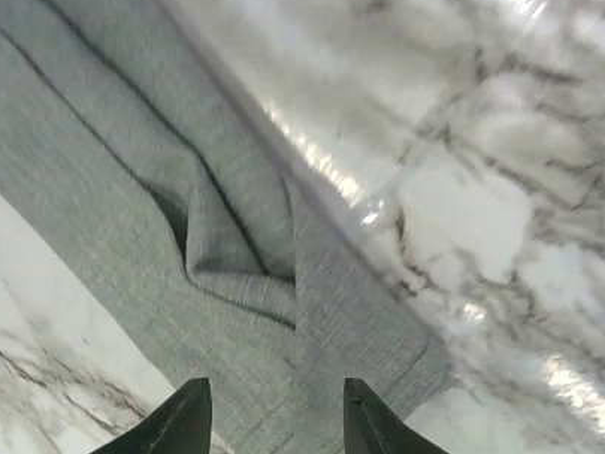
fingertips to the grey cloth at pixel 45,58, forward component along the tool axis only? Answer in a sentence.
Moving straight along its axis, the tool tip reaches the level of the grey cloth at pixel 45,58 after 0.107 m.
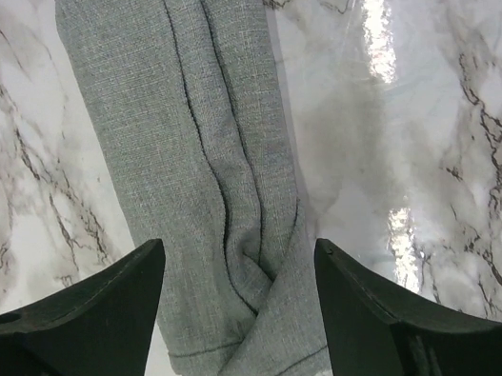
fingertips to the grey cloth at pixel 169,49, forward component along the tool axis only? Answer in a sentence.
Moving straight along its axis, the tool tip reaches the level of the grey cloth at pixel 169,49 after 0.069 m.
